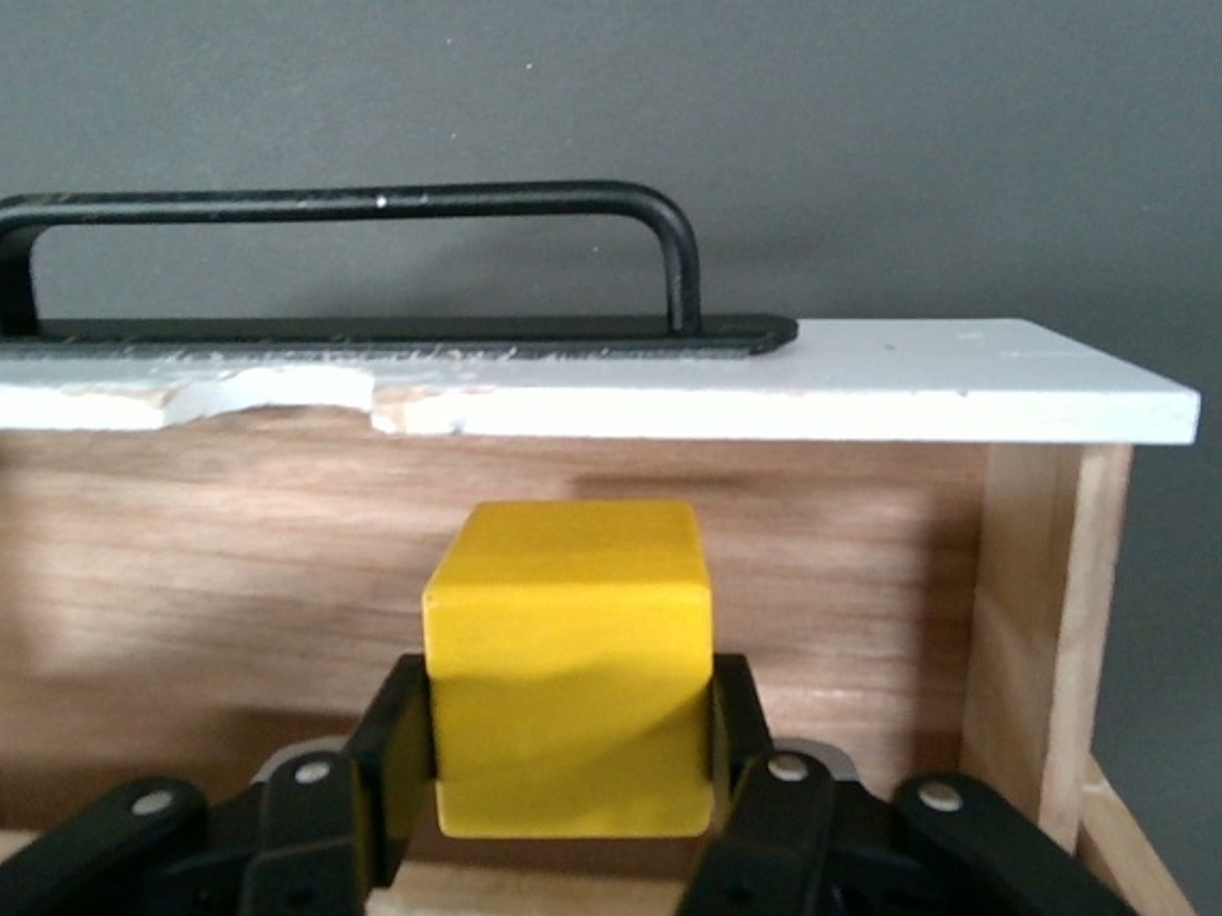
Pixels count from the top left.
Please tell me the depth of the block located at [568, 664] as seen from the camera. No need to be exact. It's roughly 14 cm from the lens.
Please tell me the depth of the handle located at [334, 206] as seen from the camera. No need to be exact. It's roughly 17 cm from the lens.
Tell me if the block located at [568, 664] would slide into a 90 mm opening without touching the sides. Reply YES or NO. YES.
